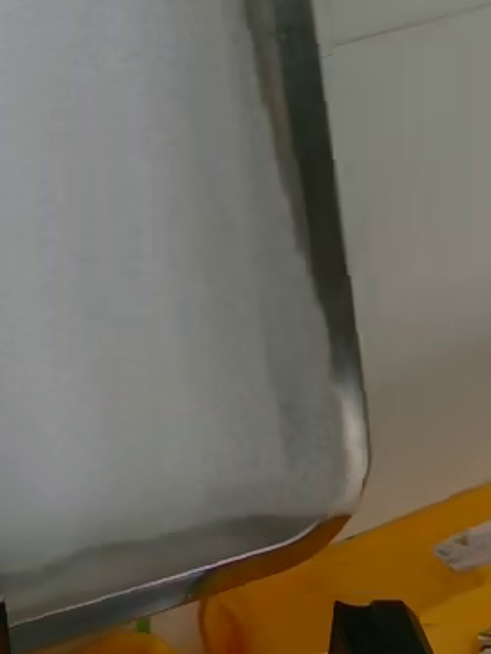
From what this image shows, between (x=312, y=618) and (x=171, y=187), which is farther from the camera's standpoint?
(x=312, y=618)

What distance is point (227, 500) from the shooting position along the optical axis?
10.59 inches

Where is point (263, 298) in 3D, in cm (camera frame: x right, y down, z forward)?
(0.6, -1.1, 25.8)

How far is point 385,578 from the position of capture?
275 millimetres

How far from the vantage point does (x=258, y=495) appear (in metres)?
0.271

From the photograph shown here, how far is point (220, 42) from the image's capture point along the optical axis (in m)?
0.230

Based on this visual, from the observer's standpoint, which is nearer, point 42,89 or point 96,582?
point 42,89

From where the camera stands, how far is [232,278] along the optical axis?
0.252 m

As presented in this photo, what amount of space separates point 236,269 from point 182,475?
7.8 centimetres

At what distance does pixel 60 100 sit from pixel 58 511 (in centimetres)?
14.1

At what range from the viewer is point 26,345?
9.20 inches

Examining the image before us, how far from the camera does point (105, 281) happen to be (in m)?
0.237

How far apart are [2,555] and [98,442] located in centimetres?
5.2

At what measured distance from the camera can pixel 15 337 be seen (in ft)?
0.760

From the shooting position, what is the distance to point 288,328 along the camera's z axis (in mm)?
260

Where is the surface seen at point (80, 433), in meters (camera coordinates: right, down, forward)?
(-0.057, 0.037, 0.247)

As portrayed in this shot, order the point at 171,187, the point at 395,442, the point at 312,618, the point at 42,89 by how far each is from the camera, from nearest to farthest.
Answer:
the point at 42,89, the point at 171,187, the point at 312,618, the point at 395,442

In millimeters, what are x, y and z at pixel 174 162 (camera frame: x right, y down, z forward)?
(-24, -55, 235)

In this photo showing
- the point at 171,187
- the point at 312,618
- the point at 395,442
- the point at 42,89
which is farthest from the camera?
the point at 395,442

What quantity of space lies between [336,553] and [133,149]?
0.583 feet

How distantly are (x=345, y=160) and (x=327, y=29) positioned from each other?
46mm

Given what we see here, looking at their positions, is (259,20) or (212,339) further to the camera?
(212,339)

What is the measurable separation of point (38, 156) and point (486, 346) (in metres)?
0.191
